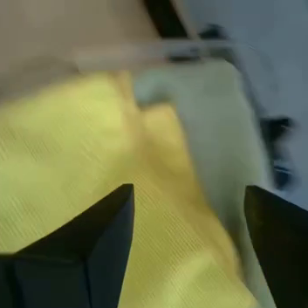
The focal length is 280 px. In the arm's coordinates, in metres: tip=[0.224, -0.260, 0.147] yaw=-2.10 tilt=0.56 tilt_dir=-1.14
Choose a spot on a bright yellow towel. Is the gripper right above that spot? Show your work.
Bright yellow towel: pixel (40, 166)
Going straight down, the gripper lands at: (137, 195)
Error right in the picture ~ -0.058 m
Error up in the picture ~ 0.017 m
Picture right, in the arm's axes = (cos(yaw), sin(yaw)) = (cos(-2.10), sin(-2.10)) = (-0.505, -0.863)
Picture up, in the arm's axes = (-sin(yaw), cos(yaw)) = (0.863, -0.505)
Move = error right * picture right + error up * picture up = -0.058 * (-0.505, -0.863) + 0.017 * (0.863, -0.505) = (0.044, 0.041) m
New position = tip + move = (0.224, -0.260) + (0.044, 0.041) = (0.268, -0.219) m
Distance to move = sqrt(0.044**2 + 0.041**2) = 0.060 m
Lined up (within 0.02 m)? 0.060 >= 0.02, so no
